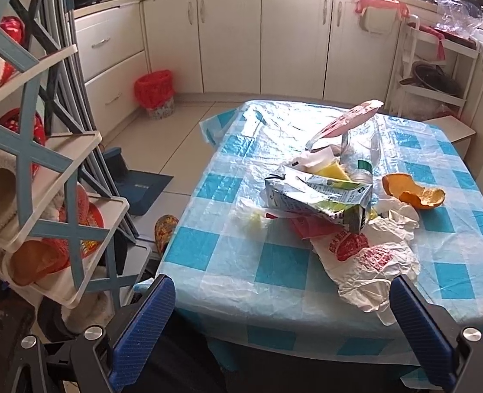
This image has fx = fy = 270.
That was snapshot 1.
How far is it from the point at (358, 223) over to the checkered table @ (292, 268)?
roughly 8.9cm
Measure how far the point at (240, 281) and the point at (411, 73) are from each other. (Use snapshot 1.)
roughly 132.3cm
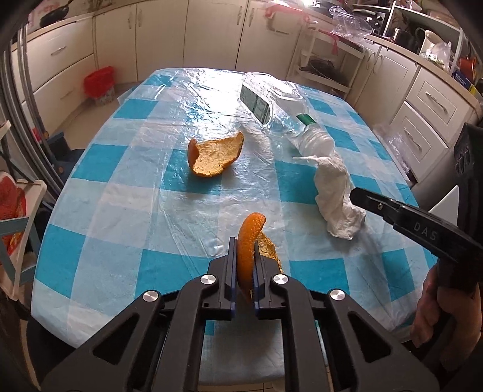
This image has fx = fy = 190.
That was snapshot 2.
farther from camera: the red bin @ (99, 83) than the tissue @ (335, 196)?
yes
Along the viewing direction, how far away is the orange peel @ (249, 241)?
roughly 10.1cm
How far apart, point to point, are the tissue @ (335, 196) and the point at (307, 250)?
roughly 5.7cm
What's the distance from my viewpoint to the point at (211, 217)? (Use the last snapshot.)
roughly 14.6cm
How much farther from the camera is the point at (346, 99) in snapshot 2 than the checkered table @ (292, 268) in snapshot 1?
67.5cm
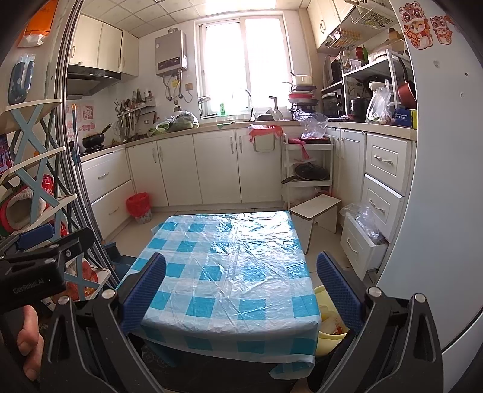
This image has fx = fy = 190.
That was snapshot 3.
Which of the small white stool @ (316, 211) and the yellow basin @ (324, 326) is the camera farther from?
the small white stool
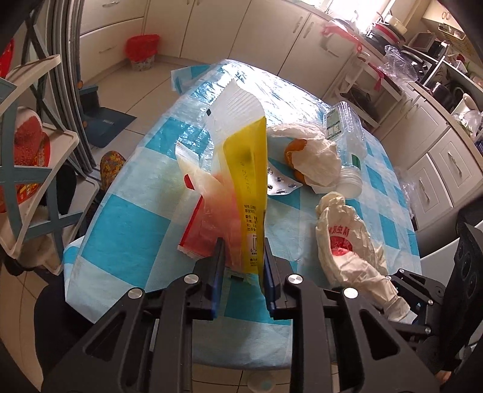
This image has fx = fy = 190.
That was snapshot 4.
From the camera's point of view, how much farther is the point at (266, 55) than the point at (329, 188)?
roughly 77.8cm
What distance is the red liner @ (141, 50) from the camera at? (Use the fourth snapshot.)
roughly 81.4cm
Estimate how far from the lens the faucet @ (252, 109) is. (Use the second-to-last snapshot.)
roughly 171.9cm
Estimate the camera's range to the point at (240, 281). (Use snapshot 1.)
roughly 27.7cm
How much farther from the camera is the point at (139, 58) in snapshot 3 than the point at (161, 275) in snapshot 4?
145.9cm
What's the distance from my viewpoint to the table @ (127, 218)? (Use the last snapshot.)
roughly 11.9cm
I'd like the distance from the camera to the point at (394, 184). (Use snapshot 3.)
roughly 56.3cm
